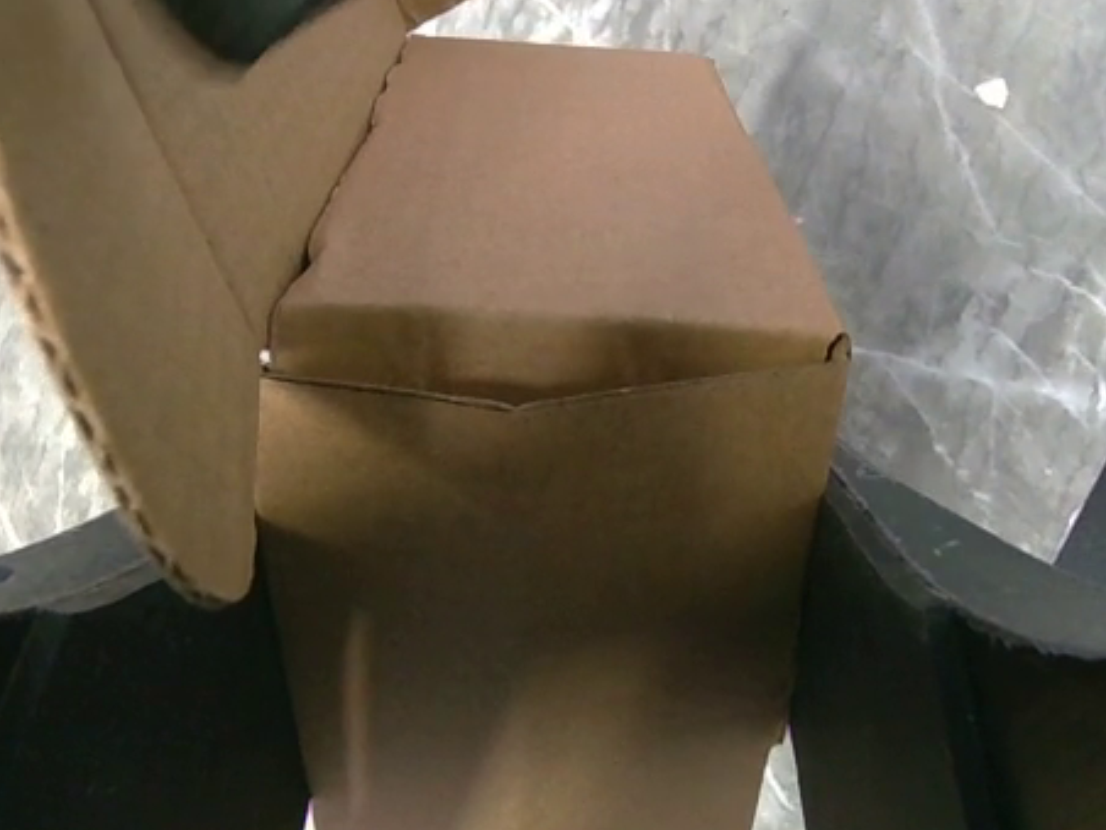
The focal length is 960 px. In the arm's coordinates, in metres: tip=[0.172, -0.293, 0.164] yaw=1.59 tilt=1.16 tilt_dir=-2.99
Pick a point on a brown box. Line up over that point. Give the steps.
Brown box: pixel (527, 446)
Where the gripper would land: (570, 413)
Error right in the picture: about 0.016 m (as if seen from straight overhead; perspective puts the point's pixel left of the landing spot)
Error up in the picture: about -0.011 m
Picture right, in the arm's axes = (cos(yaw), sin(yaw)) = (cos(1.59), sin(1.59)) = (-0.019, 1.000)
Picture up, in the arm's axes = (-sin(yaw), cos(yaw)) = (-1.000, -0.019)
Move = error right * picture right + error up * picture up = 0.016 * (-0.019, 1.000) + (-0.011) * (-1.000, -0.019) = (0.011, 0.016) m
New position = tip + move = (0.172, -0.293) + (0.011, 0.016) = (0.183, -0.277) m
Length of the move = sqrt(0.011^2 + 0.016^2) = 0.019 m
Lined up before moving (within 0.02 m)? 0.019 < 0.02, so yes
